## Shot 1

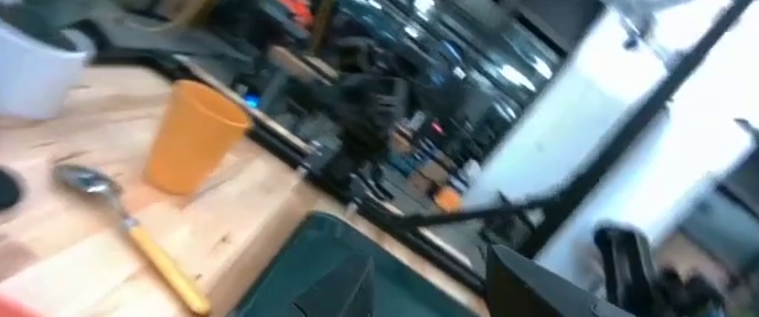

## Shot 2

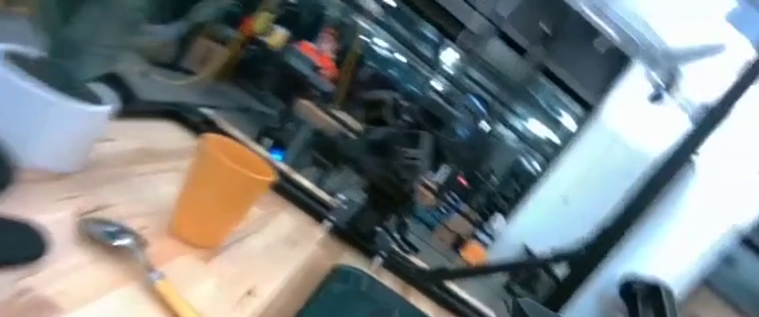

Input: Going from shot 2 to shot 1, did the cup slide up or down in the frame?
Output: Up.
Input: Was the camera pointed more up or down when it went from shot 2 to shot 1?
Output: Down.
